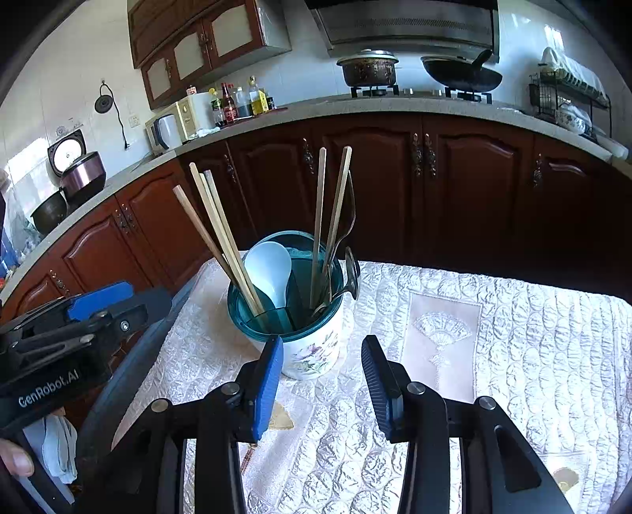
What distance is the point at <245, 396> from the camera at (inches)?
About 2.9 inches from the camera.
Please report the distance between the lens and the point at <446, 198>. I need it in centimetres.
74.3 centimetres.
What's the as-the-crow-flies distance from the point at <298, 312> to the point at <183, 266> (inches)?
I'd say 49.1 inches.
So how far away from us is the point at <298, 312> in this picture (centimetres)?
28.6 centimetres.
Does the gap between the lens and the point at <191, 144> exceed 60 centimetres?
yes
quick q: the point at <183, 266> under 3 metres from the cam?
yes
